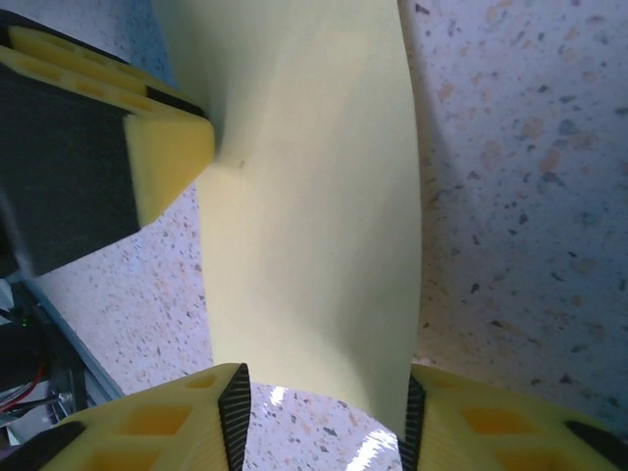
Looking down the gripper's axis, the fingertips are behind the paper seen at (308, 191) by 4.3 centimetres.
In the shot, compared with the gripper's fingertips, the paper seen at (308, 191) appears higher.
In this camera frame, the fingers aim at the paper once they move up.
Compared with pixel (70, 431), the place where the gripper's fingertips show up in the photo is higher.
